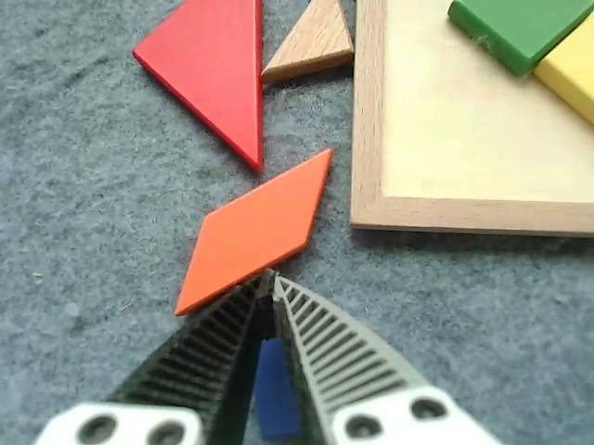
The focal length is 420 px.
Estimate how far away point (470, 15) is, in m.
0.146
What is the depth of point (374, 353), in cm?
8.9
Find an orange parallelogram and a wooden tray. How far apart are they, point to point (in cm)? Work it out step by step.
Orange parallelogram: at (255, 231), depth ≈ 13.8 cm
Wooden tray: at (369, 120), depth ≈ 14.3 cm
Difference in the image plane ≈ 5.4 cm
Depth difference = 14.3 − 13.8 = 0.5 cm
Total distance = √(difference in the image plane² + depth difference²) = √(5.4² + 0.5²) = 5.4 cm
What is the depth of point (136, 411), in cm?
7.1
